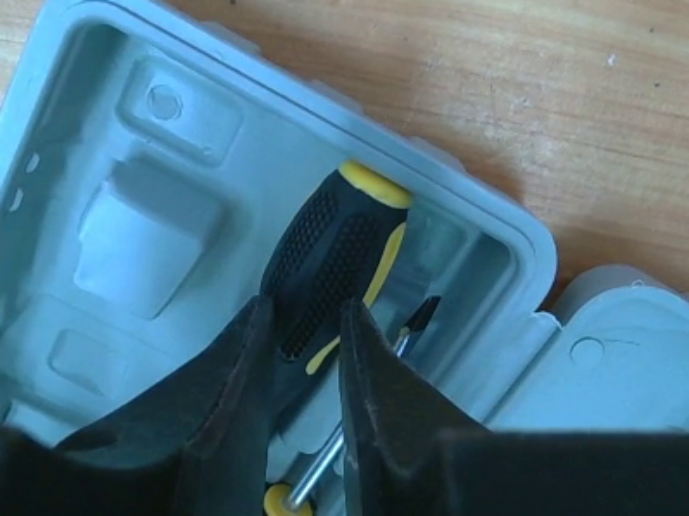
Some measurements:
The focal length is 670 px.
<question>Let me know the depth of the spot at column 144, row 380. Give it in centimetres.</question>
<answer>18.5 centimetres, roughly.</answer>
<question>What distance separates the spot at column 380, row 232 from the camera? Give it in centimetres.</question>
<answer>That's 14.0 centimetres.</answer>
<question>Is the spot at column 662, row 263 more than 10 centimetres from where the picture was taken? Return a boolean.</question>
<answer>True</answer>
